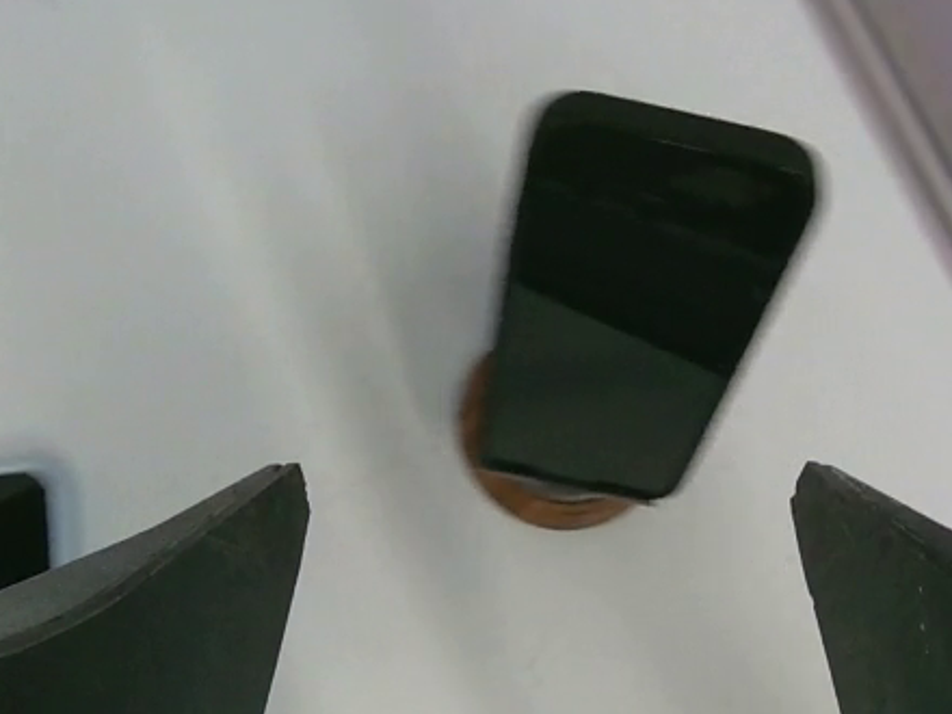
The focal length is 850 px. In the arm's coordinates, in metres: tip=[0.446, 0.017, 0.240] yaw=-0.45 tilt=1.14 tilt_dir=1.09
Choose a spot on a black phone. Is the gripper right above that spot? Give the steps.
Black phone: at (663, 221)
Spot straight below the gripper: (523, 556)
Error right in the image ≈ 0.032 m
Error up in the image ≈ 0.073 m
Image right, in the arm's axes = (cos(yaw), sin(yaw)) = (cos(-0.45), sin(-0.45)) = (0.900, -0.435)
Image up, in the arm's axes = (-sin(yaw), cos(yaw)) = (0.435, 0.900)
Move = error right · image right + error up · image up = 0.032 · (0.900, -0.435) + 0.073 · (0.435, 0.900) = (0.061, 0.052) m
Goal = tip + move = (0.446, 0.017) + (0.061, 0.052) = (0.507, 0.069) m
Distance to move = √(0.061² + 0.052²) = 0.080 m
Lined up (within 0.02 m)? 0.080 ≥ 0.02, so no
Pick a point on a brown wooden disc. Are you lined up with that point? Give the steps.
Brown wooden disc: at (518, 498)
Spot straight below the gripper: (523, 556)
Error right in the image ≈ -0.003 m
Error up in the image ≈ 0.024 m
Image right, in the arm's axes = (cos(yaw), sin(yaw)) = (cos(-0.45), sin(-0.45)) = (0.900, -0.435)
Image up, in the arm's axes = (-sin(yaw), cos(yaw)) = (0.435, 0.900)
Move = error right · image right + error up · image up = -0.003 · (0.900, -0.435) + 0.024 · (0.435, 0.900) = (0.008, 0.023) m
Goal = tip + move = (0.446, 0.017) + (0.008, 0.023) = (0.454, 0.040) m
Distance to move = √(0.008² + 0.023²) = 0.024 m
Lined up (within 0.02 m)? 0.024 ≥ 0.02, so no
